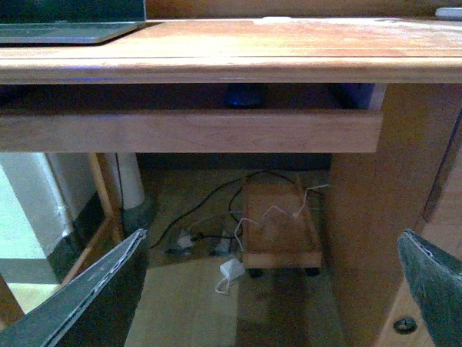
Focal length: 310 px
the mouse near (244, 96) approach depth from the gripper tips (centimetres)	27.7
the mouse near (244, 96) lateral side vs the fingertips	left
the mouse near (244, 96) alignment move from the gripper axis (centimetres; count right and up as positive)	-1.1, -3.2
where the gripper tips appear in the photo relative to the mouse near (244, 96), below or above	below
